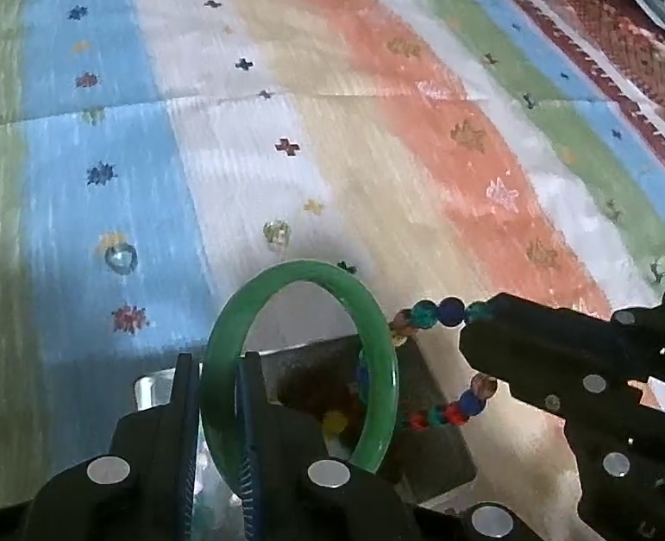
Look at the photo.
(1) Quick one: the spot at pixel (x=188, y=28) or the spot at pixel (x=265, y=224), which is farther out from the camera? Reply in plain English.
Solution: For the spot at pixel (x=265, y=224) versus the spot at pixel (x=188, y=28), the deeper object is the spot at pixel (x=188, y=28).
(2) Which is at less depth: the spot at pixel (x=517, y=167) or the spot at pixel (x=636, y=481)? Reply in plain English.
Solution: Of the spot at pixel (x=517, y=167) and the spot at pixel (x=636, y=481), the one in front from the camera's view is the spot at pixel (x=636, y=481).
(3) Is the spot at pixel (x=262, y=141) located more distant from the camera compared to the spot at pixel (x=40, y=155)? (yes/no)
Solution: yes
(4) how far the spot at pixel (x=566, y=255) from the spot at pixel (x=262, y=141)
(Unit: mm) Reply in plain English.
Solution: The vector from the spot at pixel (x=566, y=255) to the spot at pixel (x=262, y=141) has a length of 278 millimetres.
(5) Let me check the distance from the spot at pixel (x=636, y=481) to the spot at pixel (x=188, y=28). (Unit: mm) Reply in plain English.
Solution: The segment joining the spot at pixel (x=636, y=481) and the spot at pixel (x=188, y=28) has a length of 503 millimetres.
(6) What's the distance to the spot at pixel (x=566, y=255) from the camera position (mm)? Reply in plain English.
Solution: The depth of the spot at pixel (x=566, y=255) is 436 millimetres.
